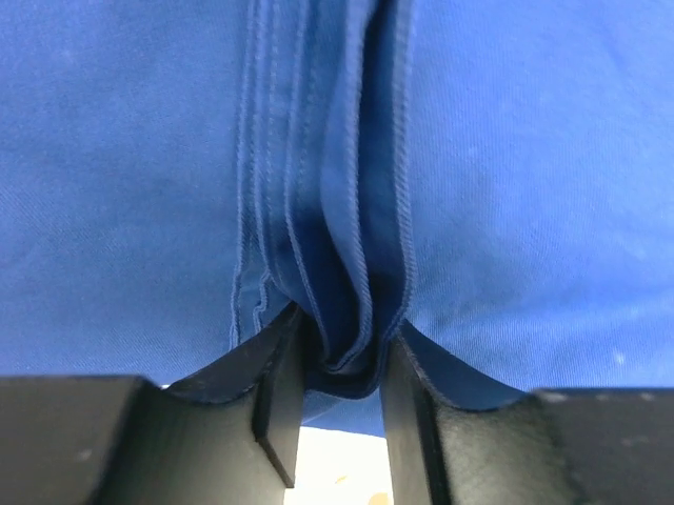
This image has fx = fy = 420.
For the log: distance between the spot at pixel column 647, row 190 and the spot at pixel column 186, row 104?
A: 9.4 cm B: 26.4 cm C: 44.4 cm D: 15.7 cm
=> D
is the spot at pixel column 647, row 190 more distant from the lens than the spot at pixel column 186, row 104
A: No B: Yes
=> B
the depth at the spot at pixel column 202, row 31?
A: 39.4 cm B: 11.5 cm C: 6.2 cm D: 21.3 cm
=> B
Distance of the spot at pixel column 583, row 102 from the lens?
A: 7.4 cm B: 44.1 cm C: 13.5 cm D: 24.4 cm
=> C
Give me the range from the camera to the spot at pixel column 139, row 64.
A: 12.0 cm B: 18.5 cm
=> A
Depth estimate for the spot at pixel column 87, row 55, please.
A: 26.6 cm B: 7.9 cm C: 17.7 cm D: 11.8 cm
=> D
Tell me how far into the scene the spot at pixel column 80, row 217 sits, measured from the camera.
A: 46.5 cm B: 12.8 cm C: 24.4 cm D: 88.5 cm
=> B
